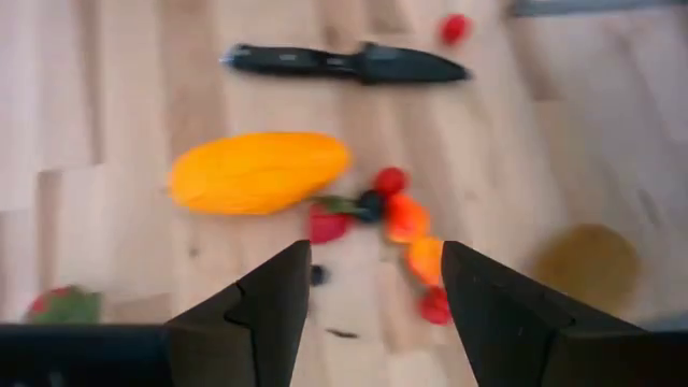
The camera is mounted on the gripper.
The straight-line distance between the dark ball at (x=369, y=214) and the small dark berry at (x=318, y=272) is 5 cm.
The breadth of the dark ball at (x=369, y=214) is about 2 cm.
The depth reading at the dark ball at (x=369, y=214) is 25 cm.
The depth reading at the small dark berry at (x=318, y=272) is 25 cm.
